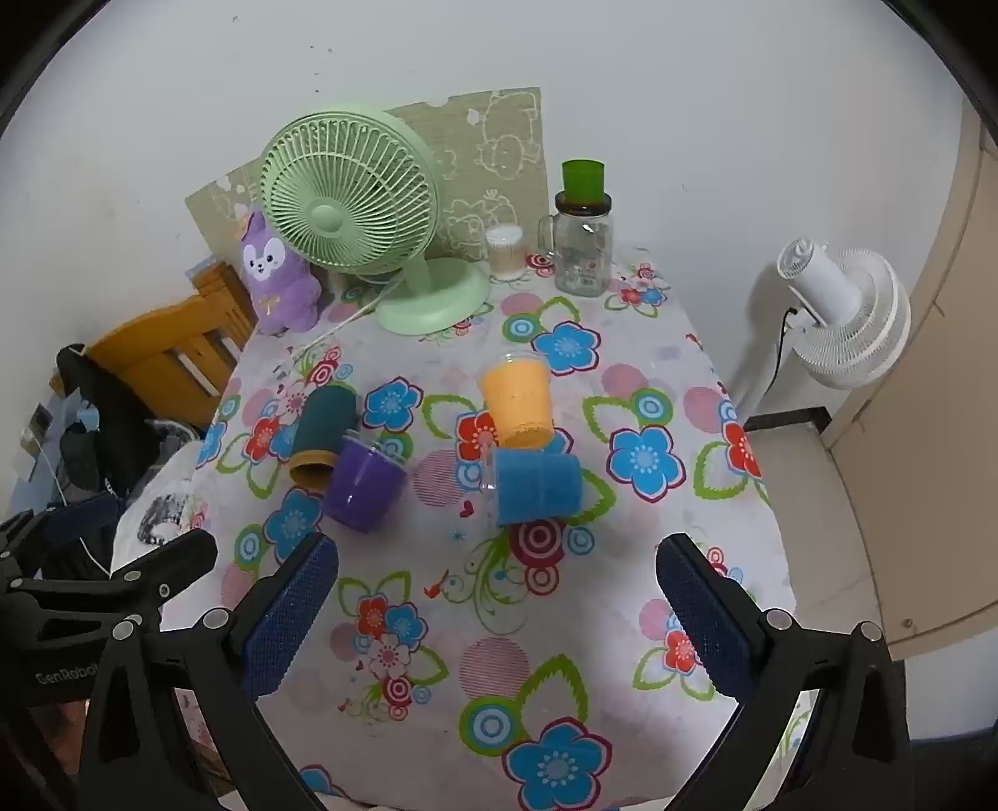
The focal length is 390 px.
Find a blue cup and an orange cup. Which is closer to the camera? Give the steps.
Blue cup: at (524, 485), depth ≈ 30.1 cm
Orange cup: at (514, 387), depth ≈ 36.1 cm
Compare the depths: 30.1 < 36.1
Answer: blue cup
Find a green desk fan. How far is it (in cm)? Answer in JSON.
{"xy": [351, 187], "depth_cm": 29.2}
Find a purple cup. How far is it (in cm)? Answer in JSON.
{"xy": [368, 480], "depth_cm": 33.0}
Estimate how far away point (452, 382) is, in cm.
45.7
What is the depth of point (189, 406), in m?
0.79
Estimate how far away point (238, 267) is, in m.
0.56
